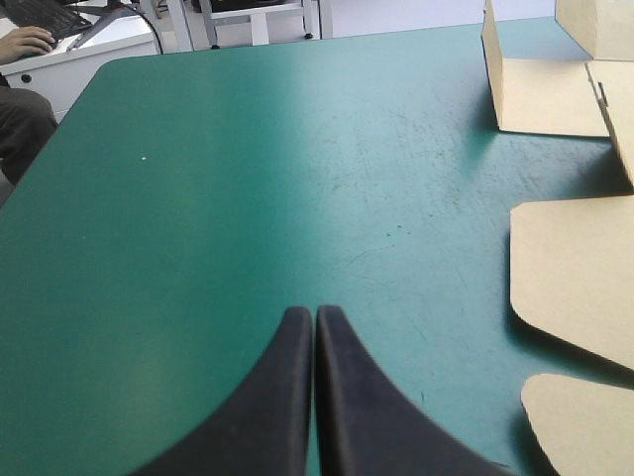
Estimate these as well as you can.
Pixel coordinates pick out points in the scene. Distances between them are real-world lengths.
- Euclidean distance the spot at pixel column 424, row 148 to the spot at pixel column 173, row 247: 26.1 centimeters.
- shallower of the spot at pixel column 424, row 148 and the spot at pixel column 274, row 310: The spot at pixel column 274, row 310.
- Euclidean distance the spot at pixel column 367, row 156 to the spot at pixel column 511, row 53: 29.9 centimeters.
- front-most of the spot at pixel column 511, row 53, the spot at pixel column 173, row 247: The spot at pixel column 173, row 247.
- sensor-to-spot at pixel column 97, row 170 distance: 51.7 centimeters.
